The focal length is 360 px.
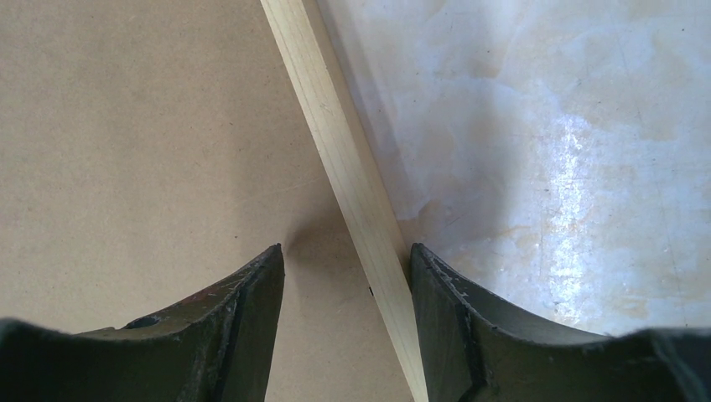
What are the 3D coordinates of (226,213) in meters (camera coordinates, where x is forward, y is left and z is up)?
(0.178, 0.064, -0.005)

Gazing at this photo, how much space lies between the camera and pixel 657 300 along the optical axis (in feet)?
0.415

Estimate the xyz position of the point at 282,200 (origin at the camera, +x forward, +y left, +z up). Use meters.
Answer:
(0.167, 0.034, 0.001)

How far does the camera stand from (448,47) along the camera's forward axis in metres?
0.130

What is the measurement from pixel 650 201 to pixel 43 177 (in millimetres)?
304

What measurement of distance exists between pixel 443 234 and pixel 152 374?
0.115 m

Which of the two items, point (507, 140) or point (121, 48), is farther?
point (121, 48)

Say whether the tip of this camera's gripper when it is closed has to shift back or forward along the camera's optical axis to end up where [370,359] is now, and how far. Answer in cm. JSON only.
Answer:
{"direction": "forward", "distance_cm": 2.0}

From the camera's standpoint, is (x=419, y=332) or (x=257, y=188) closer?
(x=419, y=332)

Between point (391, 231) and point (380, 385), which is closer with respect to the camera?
point (391, 231)

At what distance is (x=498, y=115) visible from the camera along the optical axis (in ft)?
0.426

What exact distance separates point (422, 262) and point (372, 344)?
6.5 centimetres

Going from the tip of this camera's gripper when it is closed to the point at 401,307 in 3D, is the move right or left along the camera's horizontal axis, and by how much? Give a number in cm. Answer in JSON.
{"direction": "right", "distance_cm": 2.3}

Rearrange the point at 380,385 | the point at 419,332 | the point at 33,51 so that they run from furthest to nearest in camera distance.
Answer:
the point at 33,51, the point at 380,385, the point at 419,332

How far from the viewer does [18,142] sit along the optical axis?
0.216 meters

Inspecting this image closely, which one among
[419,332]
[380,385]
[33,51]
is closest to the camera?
[419,332]

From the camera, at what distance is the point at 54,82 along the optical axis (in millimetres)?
197

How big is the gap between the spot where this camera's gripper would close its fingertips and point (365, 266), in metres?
0.010

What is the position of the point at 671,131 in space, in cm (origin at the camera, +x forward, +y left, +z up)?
(11.5, -10.1, 2.3)

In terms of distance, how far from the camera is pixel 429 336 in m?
0.112

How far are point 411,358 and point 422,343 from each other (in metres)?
0.034

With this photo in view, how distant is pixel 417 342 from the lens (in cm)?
15.1

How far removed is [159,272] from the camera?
0.201 meters

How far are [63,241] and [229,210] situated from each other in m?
0.131

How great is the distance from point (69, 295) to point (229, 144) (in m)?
0.164

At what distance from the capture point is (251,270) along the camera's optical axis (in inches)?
4.47

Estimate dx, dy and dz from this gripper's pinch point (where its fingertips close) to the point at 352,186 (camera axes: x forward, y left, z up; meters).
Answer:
(-0.004, -0.003, 0.027)
